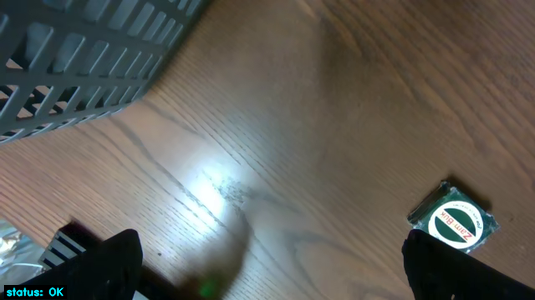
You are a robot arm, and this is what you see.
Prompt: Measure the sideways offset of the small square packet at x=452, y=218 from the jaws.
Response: Right by 19.8 centimeters.

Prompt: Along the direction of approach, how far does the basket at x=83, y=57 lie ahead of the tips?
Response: Approximately 10.5 centimeters.

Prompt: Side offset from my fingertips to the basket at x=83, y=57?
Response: Left by 11.5 centimeters.

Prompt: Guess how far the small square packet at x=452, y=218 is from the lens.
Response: Approximately 28.9 centimeters.

